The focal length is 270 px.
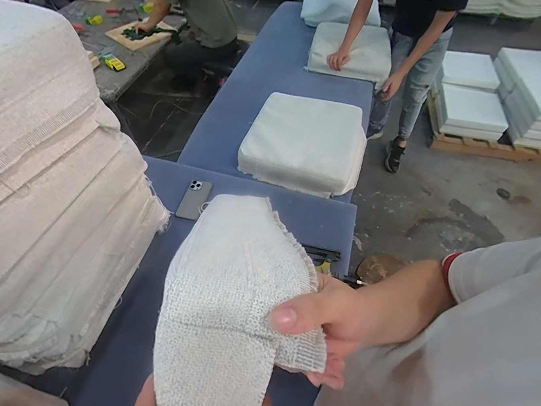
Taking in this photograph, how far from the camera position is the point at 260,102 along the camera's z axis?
4.850 feet

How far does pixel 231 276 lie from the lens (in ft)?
0.667

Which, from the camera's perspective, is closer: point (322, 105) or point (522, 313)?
point (522, 313)

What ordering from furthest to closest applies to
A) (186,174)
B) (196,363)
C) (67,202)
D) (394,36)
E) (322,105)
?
(394,36), (322,105), (186,174), (67,202), (196,363)

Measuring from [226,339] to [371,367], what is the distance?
28.7cm

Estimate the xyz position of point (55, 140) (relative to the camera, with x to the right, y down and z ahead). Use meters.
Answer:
(-0.347, -0.101, 0.430)

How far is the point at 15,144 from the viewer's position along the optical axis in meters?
0.371

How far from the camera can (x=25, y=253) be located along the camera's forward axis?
42.6 cm

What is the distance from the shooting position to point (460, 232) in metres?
1.891

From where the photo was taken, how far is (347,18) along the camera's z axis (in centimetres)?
172.7

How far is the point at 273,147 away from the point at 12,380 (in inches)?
39.07

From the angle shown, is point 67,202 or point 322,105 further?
point 322,105

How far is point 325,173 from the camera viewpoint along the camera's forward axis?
104.1 centimetres

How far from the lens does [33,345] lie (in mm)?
495

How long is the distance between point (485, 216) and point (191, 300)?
8.109 feet

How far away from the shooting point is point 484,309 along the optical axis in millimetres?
278

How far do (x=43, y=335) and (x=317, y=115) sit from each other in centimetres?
109.2

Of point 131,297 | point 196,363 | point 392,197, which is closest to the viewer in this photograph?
point 196,363

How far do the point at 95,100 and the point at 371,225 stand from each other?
1.776m

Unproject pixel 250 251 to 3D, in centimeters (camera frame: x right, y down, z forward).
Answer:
(-1.9, 4.7, 25.9)

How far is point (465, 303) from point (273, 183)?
2.676 ft

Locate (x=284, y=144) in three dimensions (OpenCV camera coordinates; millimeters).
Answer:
(55, -232, 1049)

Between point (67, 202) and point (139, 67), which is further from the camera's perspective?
point (139, 67)
